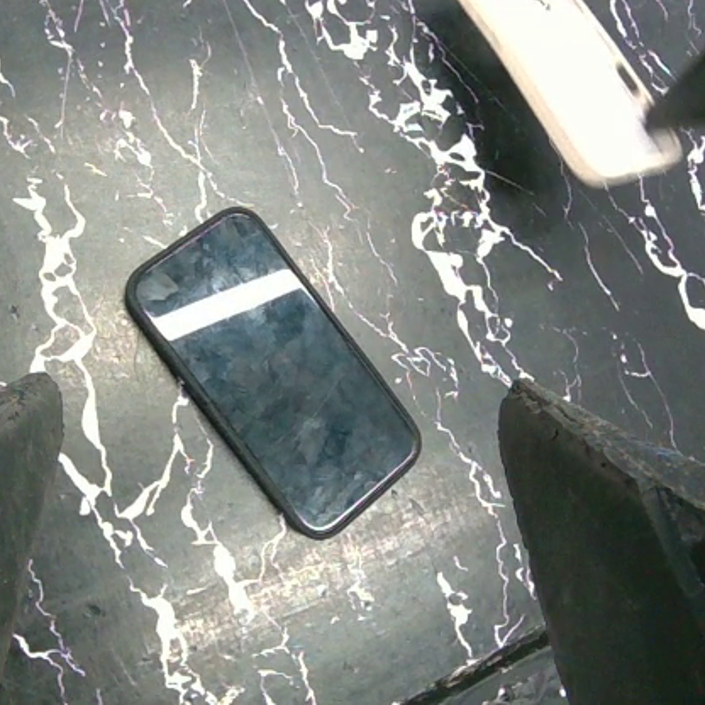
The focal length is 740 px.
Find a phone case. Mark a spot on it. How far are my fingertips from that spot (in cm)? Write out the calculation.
Where the fingertips would meet: at (278, 393), depth ≈ 14.9 cm
Phone case: at (231, 212), depth ≈ 35.0 cm
Forward = object depth − fingertip depth = 35.0 − 14.9 = 20.1 cm
Right of the fingertips ≈ -2.6 cm
Down from the fingertips ≈ -6.2 cm
Straight-line distance = √(forward² + right² + down²) = √(20.1² + (-2.6)² + (-6.2)²) = 21.2 cm
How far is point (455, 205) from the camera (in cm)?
39.7
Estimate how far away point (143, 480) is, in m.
0.325
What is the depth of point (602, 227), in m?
0.419
